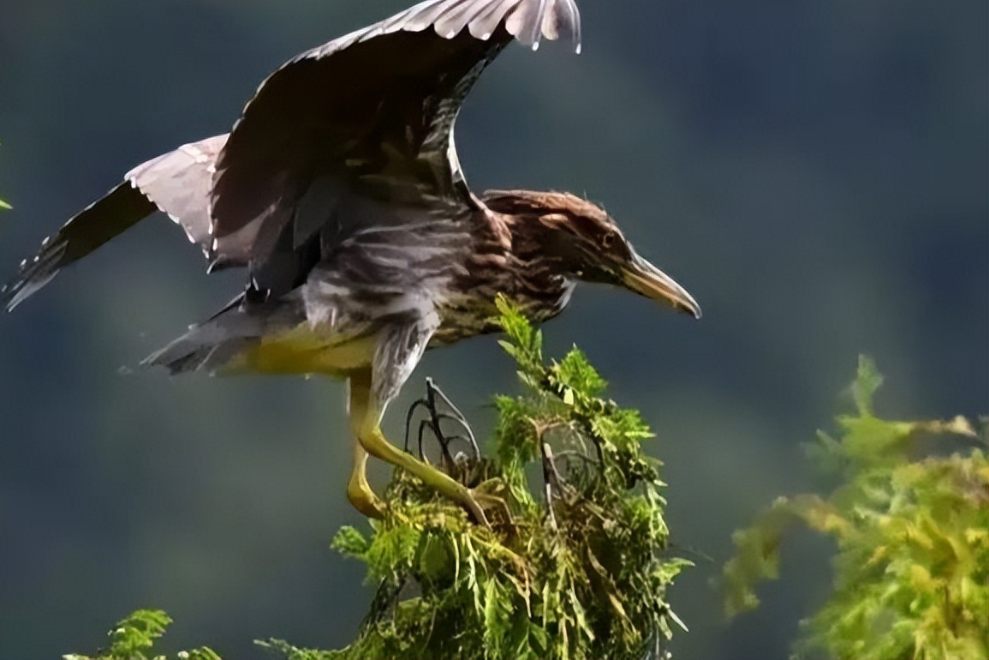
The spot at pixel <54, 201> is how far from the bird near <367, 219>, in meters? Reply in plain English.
Looks like 0.37 m.
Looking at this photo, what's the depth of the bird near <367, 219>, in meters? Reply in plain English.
Approximately 1.65 m.
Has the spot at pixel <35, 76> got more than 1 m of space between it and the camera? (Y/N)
Y
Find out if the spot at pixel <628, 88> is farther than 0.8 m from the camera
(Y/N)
Y
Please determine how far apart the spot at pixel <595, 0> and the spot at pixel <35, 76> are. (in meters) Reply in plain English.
The distance is about 0.51 m.
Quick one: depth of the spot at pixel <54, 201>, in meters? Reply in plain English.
It's 1.88 m away.
